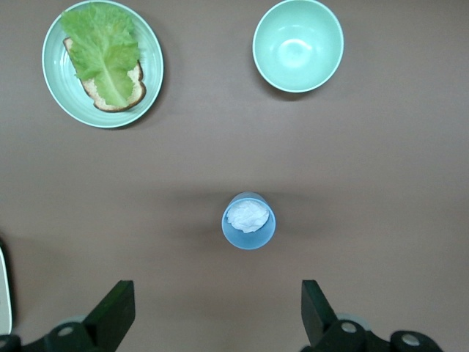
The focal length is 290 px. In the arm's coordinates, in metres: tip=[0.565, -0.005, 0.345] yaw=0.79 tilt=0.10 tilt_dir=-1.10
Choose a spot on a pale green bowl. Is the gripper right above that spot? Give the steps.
Pale green bowl: at (298, 36)
Going straight down, the gripper lands at: (237, 177)
Offset right in the image ≈ 0.104 m
Offset up in the image ≈ 0.234 m
Image right, in the arm's axes = (cos(yaw), sin(yaw)) = (cos(0.79), sin(0.79)) = (0.704, 0.710)
Image up, in the arm's axes = (-sin(yaw), cos(yaw)) = (-0.710, 0.704)
Move = offset right * image right + offset up * image up = 0.104 * (0.704, 0.710) + 0.234 * (-0.710, 0.704) = (-0.093, 0.239) m
Target = tip + move = (0.565, -0.005) + (-0.093, 0.239) = (0.472, 0.234) m
Distance to move = sqrt((-0.093)^2 + 0.239^2) = 0.256 m
Lined up (within 0.02 m)? 0.256 >= 0.02, so no
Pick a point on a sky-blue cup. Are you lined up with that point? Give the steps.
Sky-blue cup: at (254, 240)
Going straight down, the gripper lands at: (237, 177)
Offset right in the image ≈ 0.029 m
Offset up in the image ≈ -0.090 m
Image right, in the arm's axes = (cos(yaw), sin(yaw)) = (cos(0.79), sin(0.79)) = (0.704, 0.710)
Image up, in the arm's axes = (-sin(yaw), cos(yaw)) = (-0.710, 0.704)
Move = offset right * image right + offset up * image up = 0.029 * (0.704, 0.710) + (-0.090) * (-0.710, 0.704) = (0.084, -0.043) m
Target = tip + move = (0.565, -0.005) + (0.084, -0.043) = (0.649, -0.048) m
Distance to move = sqrt(0.084^2 + (-0.043)^2) = 0.094 m
Lined up (within 0.02 m)? 0.094 >= 0.02, so no
